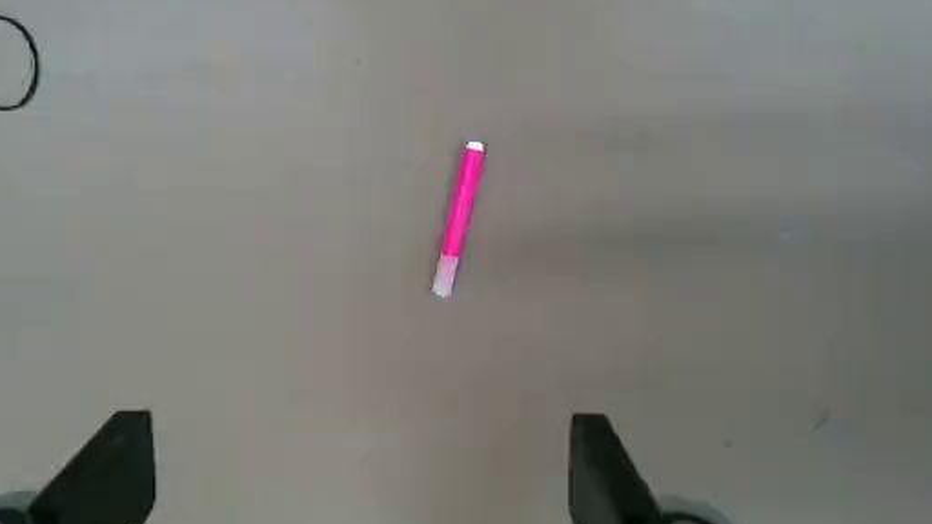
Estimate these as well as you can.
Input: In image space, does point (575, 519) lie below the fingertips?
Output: yes
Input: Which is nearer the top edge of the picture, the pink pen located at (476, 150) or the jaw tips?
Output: the pink pen located at (476, 150)
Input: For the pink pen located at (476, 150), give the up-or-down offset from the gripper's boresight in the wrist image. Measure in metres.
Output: up: 0.034 metres
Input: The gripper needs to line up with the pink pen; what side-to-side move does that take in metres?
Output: right: 0.059 metres
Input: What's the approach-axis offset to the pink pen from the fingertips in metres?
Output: 0.425 metres
